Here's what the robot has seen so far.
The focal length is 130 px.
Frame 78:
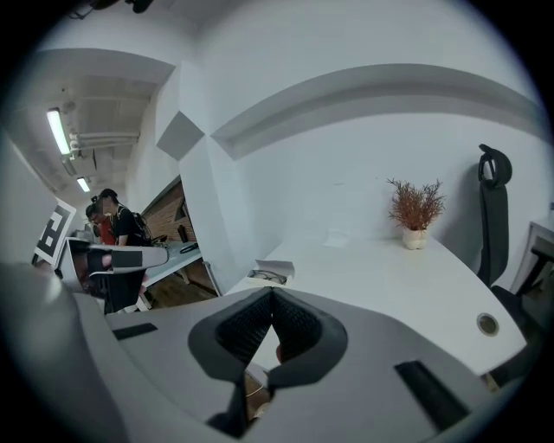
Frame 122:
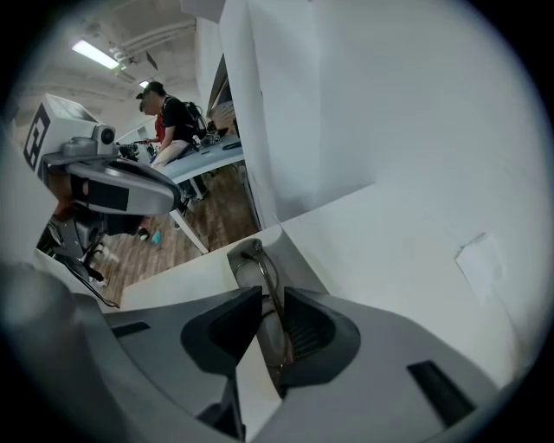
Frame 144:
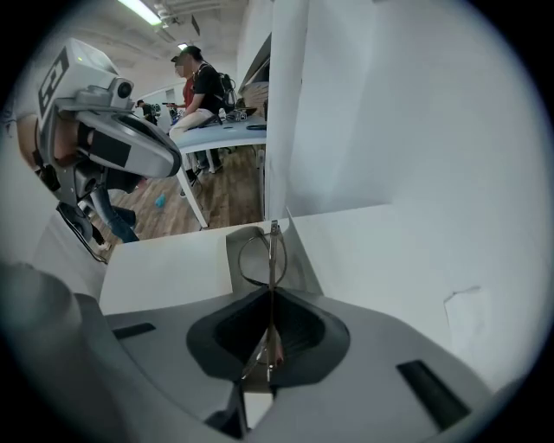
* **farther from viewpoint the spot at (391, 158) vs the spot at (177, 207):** the spot at (177, 207)
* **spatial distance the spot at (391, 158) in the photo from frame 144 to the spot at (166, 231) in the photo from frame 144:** 171.4 centimeters
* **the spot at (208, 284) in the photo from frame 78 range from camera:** 144.8 centimeters
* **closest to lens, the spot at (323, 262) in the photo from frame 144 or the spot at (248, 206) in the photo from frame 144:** the spot at (323, 262) in the photo from frame 144
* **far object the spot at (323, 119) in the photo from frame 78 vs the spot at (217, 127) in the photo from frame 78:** the spot at (217, 127) in the photo from frame 78
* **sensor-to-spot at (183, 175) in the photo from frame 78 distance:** 79.4 centimeters
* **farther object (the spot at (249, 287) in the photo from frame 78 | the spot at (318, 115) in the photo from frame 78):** the spot at (318, 115) in the photo from frame 78
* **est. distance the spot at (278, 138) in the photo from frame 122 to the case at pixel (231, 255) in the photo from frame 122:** 35.1 centimeters
